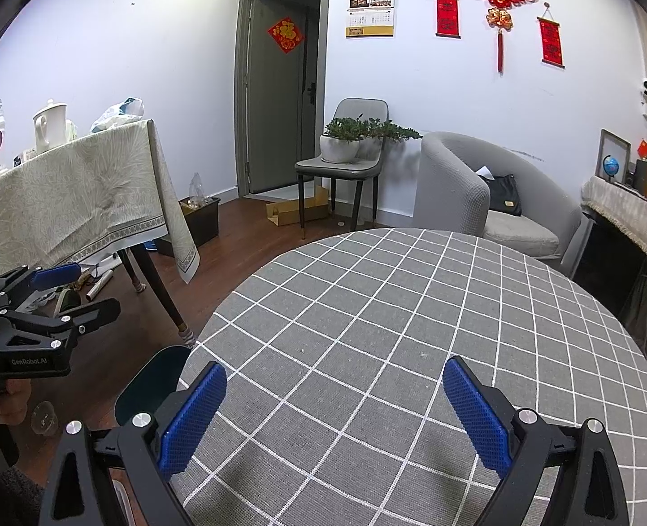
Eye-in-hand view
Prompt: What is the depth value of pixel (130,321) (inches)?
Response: 36.9 inches.

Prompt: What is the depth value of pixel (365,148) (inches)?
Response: 57.9 inches.

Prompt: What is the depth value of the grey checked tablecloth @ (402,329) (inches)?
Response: 8.4 inches.

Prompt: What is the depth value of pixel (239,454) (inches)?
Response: 4.7 inches.

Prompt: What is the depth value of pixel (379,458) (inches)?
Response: 4.7 inches.

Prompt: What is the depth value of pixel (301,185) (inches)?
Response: 58.8 inches.

